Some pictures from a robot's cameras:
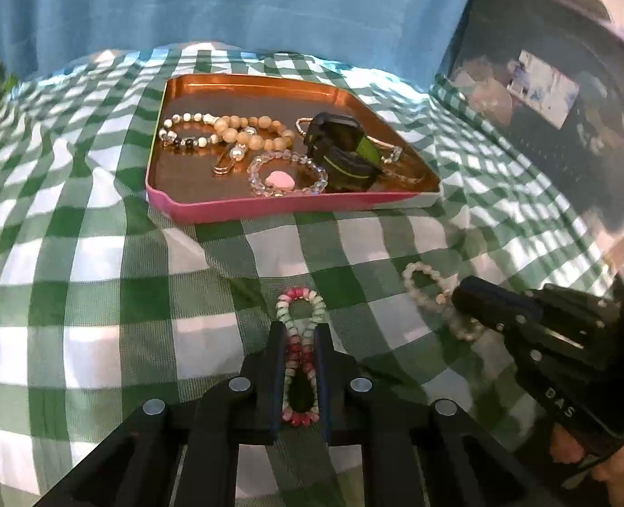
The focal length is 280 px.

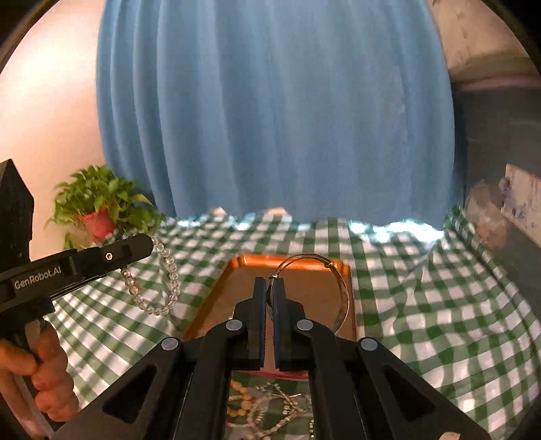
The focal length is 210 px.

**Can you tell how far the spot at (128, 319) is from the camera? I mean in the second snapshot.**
Approx. 30.8 cm

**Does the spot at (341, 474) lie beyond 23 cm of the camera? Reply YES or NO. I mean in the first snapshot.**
NO

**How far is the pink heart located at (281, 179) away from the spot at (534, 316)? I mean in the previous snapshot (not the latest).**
Approx. 19.0 cm

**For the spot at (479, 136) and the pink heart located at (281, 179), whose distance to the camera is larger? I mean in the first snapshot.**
The spot at (479, 136)

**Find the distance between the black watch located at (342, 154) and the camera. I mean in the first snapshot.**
Approx. 20.0 cm

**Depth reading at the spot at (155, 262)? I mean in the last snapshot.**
Approx. 48.6 cm

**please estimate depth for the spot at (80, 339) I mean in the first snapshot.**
Approx. 9.3 cm

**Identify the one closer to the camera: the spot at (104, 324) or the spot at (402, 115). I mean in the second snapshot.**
The spot at (104, 324)

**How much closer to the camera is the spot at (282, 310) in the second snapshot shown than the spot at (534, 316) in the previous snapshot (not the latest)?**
2.8 cm

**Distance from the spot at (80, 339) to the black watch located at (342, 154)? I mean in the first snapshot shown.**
Approx. 20.6 cm

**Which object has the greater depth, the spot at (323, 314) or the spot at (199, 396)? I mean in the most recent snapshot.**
The spot at (323, 314)

